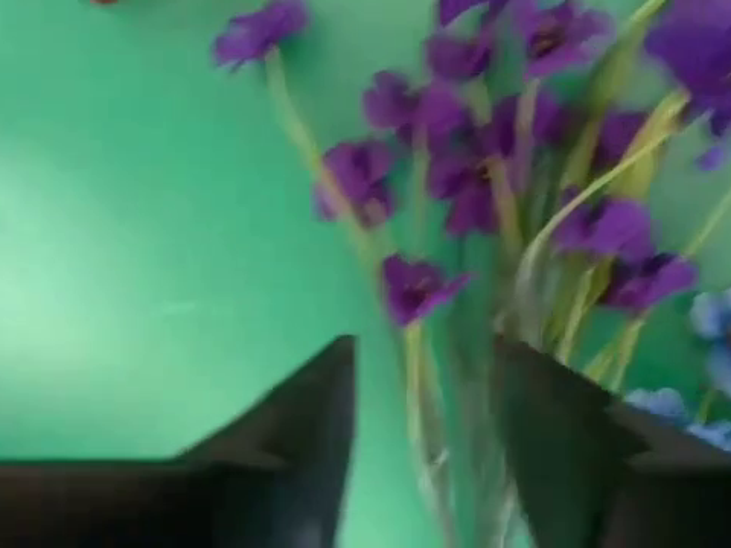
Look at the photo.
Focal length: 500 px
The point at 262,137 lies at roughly 7.7 inches from the camera.
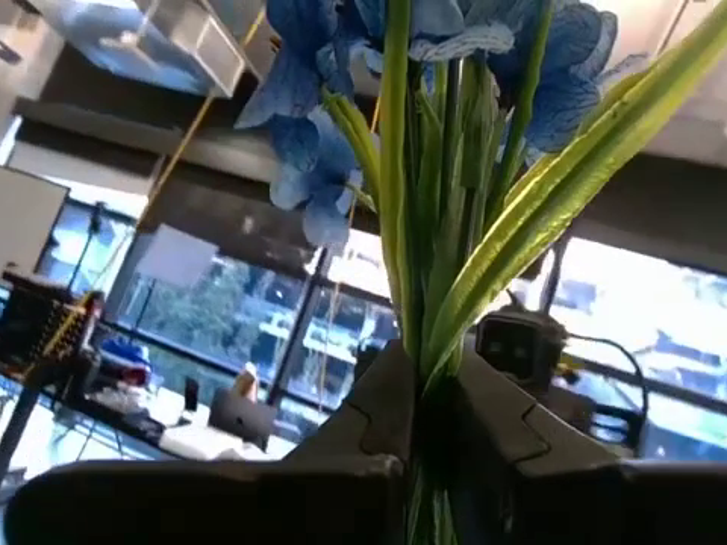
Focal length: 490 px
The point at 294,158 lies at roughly 4.7 inches from the camera.
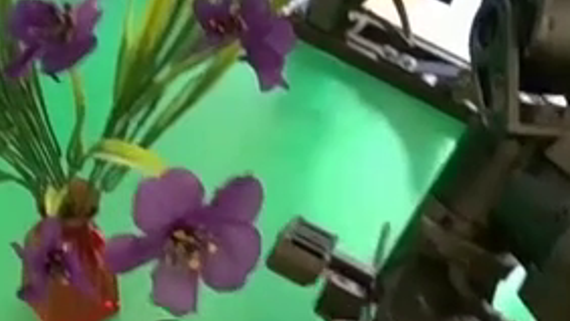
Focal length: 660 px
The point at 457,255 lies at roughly 14.0 inches from the camera.
